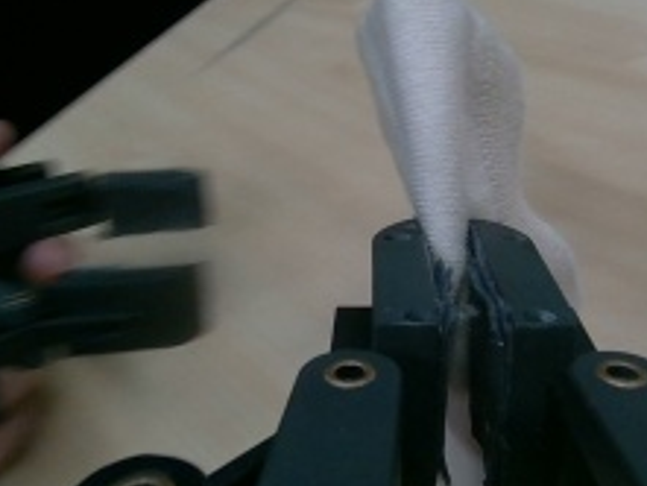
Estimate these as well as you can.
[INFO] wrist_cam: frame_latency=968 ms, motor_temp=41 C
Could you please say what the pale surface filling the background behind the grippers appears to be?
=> A light wood-grain surface
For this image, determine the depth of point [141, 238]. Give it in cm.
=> 31.4 cm from the camera.
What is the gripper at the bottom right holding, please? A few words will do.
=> White fabric, probably a sock
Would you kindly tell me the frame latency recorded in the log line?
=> 968 ms
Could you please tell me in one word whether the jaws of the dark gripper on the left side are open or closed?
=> Open
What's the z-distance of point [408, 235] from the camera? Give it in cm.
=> I'd say 9.6 cm.
